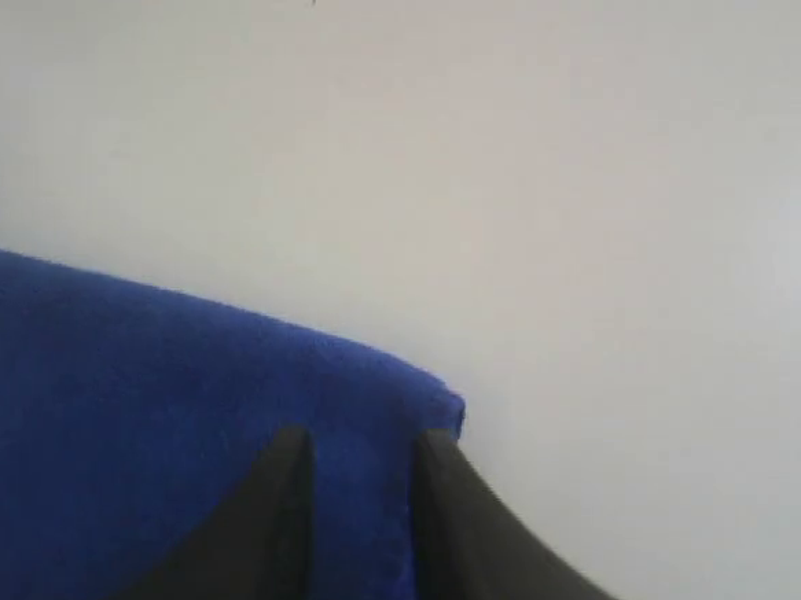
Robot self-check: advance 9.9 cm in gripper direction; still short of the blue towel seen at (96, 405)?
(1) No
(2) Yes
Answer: (1) No
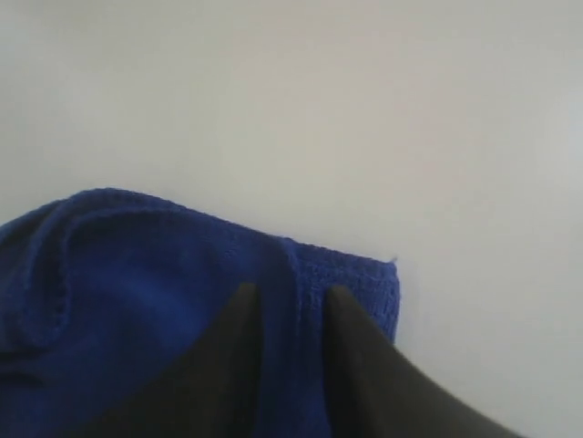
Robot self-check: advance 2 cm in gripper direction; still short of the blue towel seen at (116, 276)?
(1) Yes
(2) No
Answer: (1) Yes
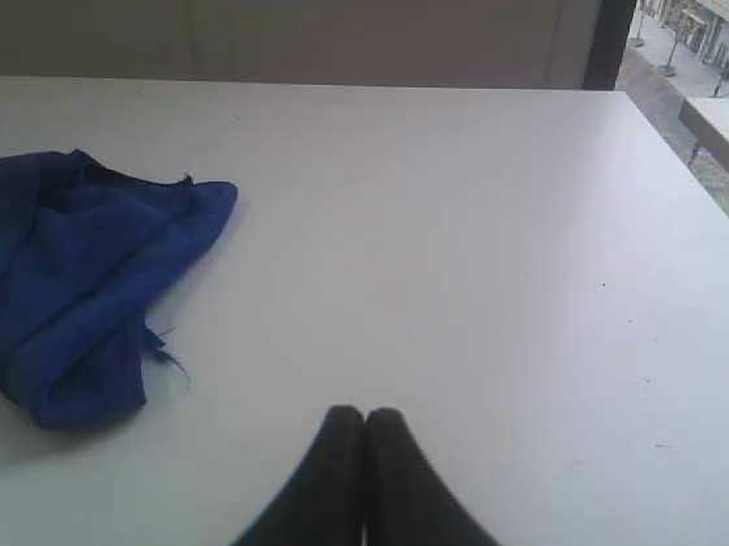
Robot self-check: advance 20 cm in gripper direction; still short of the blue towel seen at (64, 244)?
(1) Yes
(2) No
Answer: (1) Yes
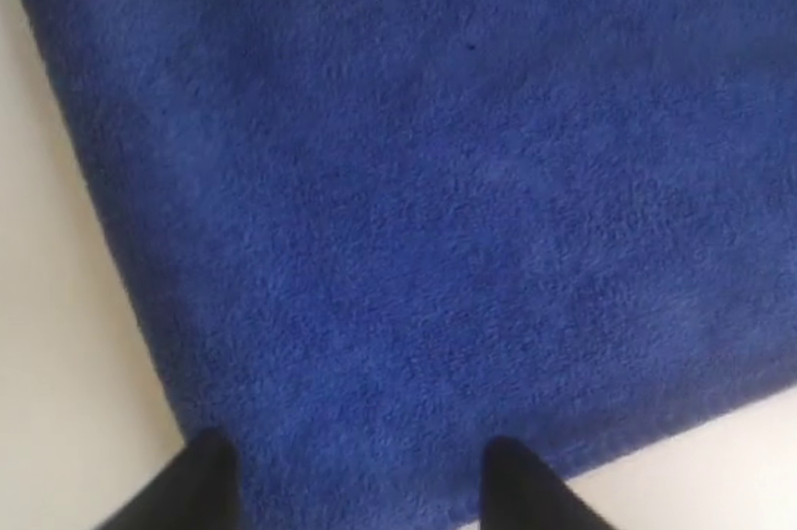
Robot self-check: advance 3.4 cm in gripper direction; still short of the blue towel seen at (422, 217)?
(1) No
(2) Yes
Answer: (2) Yes
